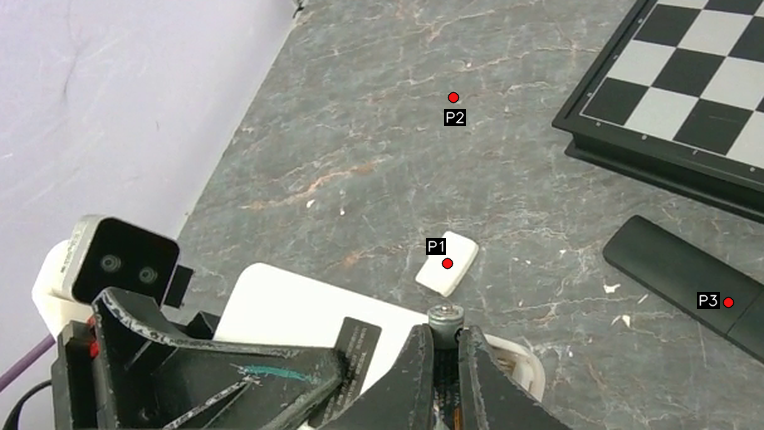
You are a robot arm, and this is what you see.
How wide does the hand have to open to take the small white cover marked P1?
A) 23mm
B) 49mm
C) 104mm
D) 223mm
B) 49mm
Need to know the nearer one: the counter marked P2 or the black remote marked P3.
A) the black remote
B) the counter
A) the black remote
